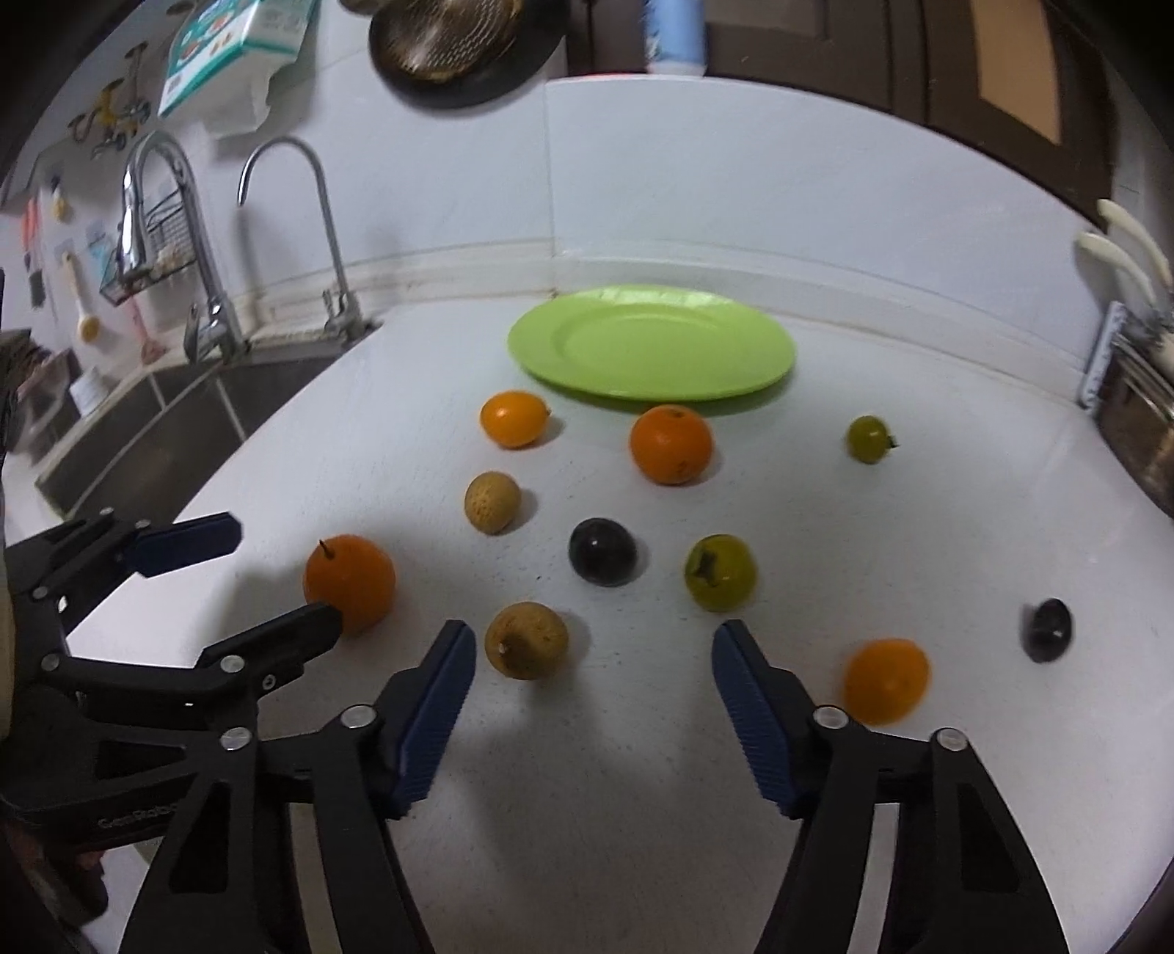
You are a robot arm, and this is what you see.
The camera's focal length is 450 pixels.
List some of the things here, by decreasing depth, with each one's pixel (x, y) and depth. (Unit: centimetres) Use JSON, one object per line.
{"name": "metal faucet", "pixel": [345, 318], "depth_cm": 41.4}
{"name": "green plate", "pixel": [649, 343], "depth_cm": 33.9}
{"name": "green cherry tomato", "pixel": [869, 439], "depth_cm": 22.3}
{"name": "green cherry tomato", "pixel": [720, 573], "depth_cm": 15.8}

